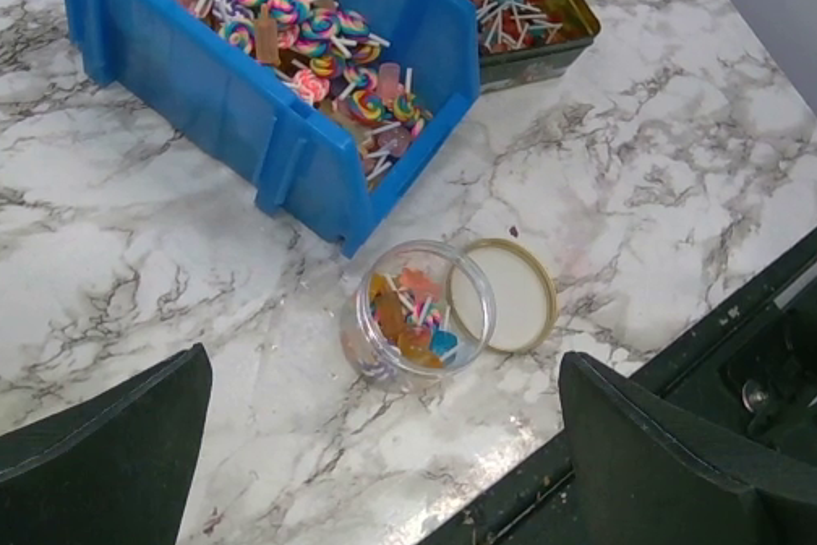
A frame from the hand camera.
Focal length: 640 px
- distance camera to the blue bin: 35.1 cm
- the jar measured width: 10.7 cm
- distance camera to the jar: 45.7 cm
